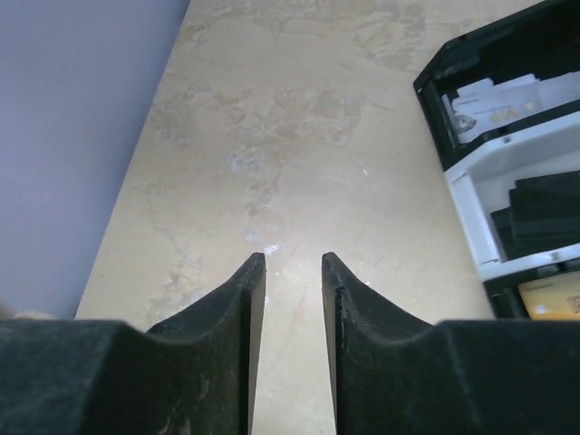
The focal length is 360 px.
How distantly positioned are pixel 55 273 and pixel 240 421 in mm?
638

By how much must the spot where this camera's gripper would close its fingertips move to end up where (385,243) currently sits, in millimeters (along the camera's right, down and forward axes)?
(109, 9, 278)

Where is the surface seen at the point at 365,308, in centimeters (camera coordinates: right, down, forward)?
(1.7, 2.1, 8.8)

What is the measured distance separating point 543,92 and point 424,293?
0.253 metres

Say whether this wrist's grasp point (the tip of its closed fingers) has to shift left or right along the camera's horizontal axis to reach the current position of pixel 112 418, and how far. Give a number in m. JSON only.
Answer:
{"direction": "left", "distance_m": 0.016}

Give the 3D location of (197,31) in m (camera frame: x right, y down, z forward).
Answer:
(-0.180, -0.348, 0.643)

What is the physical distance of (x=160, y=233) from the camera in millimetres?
568

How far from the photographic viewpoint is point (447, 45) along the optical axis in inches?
14.58

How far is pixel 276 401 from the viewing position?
0.437 m

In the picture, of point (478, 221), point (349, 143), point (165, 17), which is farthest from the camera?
point (165, 17)

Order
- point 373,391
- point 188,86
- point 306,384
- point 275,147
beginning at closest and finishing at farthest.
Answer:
point 373,391
point 306,384
point 275,147
point 188,86

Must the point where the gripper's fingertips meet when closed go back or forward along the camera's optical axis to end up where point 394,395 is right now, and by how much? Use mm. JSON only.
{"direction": "back", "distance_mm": 98}

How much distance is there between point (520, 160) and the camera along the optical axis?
0.360m

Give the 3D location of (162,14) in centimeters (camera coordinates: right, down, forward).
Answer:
(-25.1, -39.3, 66.3)

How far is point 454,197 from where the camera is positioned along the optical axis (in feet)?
1.239

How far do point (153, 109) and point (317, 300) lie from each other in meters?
0.460

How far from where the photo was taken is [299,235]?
0.474 m

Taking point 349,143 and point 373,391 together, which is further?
point 349,143

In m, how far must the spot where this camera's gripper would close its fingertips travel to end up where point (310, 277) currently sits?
0.311

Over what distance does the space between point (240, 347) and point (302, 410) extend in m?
0.398

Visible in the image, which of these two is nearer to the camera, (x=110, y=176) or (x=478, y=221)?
(x=478, y=221)

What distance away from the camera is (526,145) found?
0.332 m

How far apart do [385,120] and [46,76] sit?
1.626ft

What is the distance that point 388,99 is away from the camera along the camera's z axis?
18.40 inches

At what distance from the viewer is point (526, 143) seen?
32.9 centimetres

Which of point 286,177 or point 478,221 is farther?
point 286,177

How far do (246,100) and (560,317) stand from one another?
0.489m
